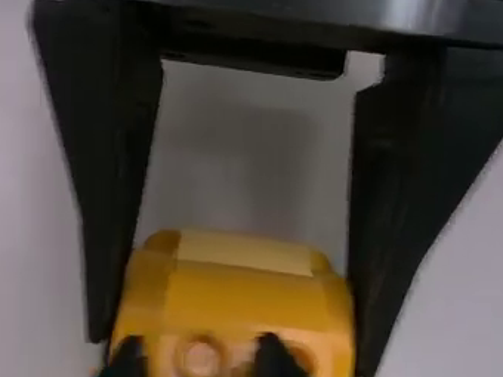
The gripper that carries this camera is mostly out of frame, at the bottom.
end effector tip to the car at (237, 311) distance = 0.7 in.
